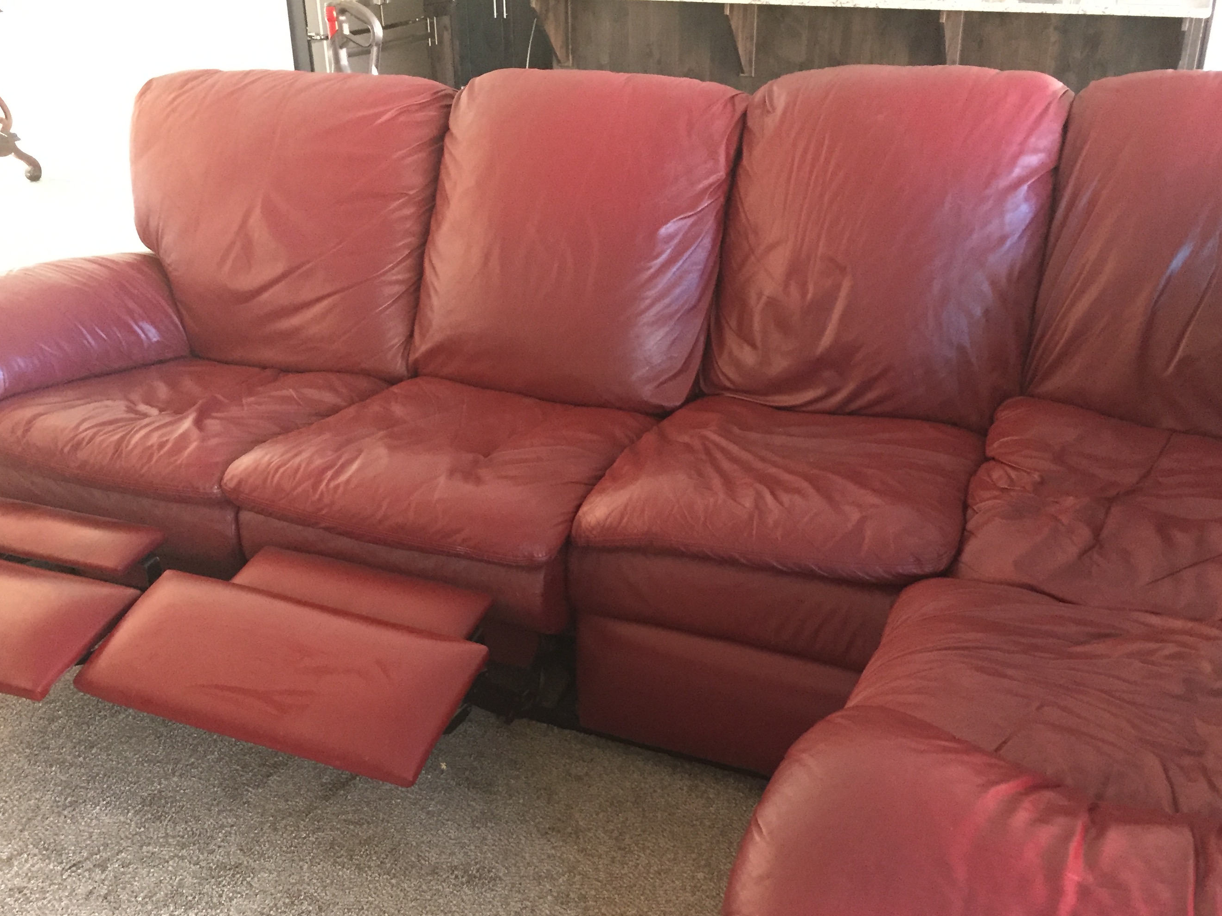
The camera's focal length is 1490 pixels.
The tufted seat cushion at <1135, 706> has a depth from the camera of 169.2 centimeters.
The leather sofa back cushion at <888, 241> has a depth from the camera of 237.1 centimeters.
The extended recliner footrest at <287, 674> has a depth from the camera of 199.4 centimeters.
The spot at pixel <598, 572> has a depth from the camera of 214.3 centimeters.
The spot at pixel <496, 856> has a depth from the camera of 207.3 centimeters.
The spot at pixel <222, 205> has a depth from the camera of 274.9 centimeters.
